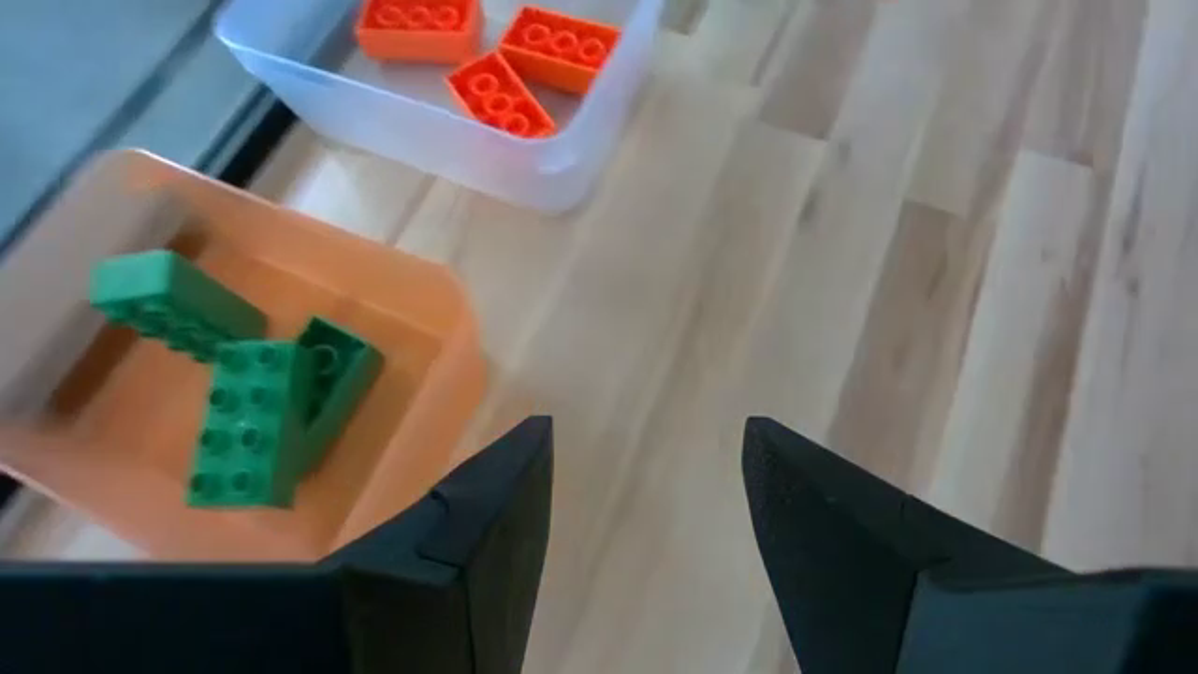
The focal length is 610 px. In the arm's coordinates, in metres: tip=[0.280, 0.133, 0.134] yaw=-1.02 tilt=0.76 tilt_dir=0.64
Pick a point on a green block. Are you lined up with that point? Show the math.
Green block: at (156, 296)
Where the gripper would land if lowered vertically: (663, 535)
Offset right in the image ≈ -0.186 m
Offset up in the image ≈ 0.080 m
Image right, in the arm's axes = (cos(yaw), sin(yaw)) = (cos(-1.02), sin(-1.02)) = (0.523, -0.852)
Image up, in the arm's axes = (-sin(yaw), cos(yaw)) = (0.852, 0.523)
Move = offset right × image right + offset up × image up = -0.186 × (0.523, -0.852) + 0.080 × (0.852, 0.523) = (-0.029, 0.200) m
Target = tip + move = (0.280, 0.133) + (-0.029, 0.200) = (0.251, 0.333) m
Distance to move = √((-0.029)² + 0.200²) = 0.202 m
Lined up (within 0.02 m)? 0.202 ≥ 0.02, so no
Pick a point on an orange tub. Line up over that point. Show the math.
Orange tub: at (102, 394)
Where the gripper would land if lowered vertically: (663, 535)
Offset right in the image ≈ -0.259 m
Offset up in the image ≈ 0.065 m
Image right, in the arm's axes = (cos(yaw), sin(yaw)) = (cos(-1.02), sin(-1.02)) = (0.523, -0.852)
Image up, in the arm's axes = (-sin(yaw), cos(yaw)) = (0.852, 0.523)
Move = offset right × image right + offset up × image up = -0.259 × (0.523, -0.852) + 0.065 × (0.852, 0.523) = (-0.080, 0.255) m
Target = tip + move = (0.280, 0.133) + (-0.080, 0.255) = (0.200, 0.388) m
Distance to move = √((-0.080)² + 0.255²) = 0.267 m
Lined up before the move (within 0.02 m)? 0.267 ≥ 0.02, so no
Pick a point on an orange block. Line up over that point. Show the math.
Orange block: at (425, 30)
Where the gripper would land if lowered vertically: (663, 535)
Offset right in the image ≈ -0.116 m
Offset up in the image ≈ 0.257 m
Image right, in the arm's axes = (cos(yaw), sin(yaw)) = (cos(-1.02), sin(-1.02)) = (0.523, -0.852)
Image up, in the arm's axes = (-sin(yaw), cos(yaw)) = (0.852, 0.523)
Move = offset right × image right + offset up × image up = -0.116 × (0.523, -0.852) + 0.257 × (0.852, 0.523) = (0.158, 0.233) m
Target = tip + move = (0.280, 0.133) + (0.158, 0.233) = (0.438, 0.366) m
Distance to move = √(0.158² + 0.233²) = 0.282 m
Lined up before the move (within 0.02 m)? 0.282 ≥ 0.02, so no
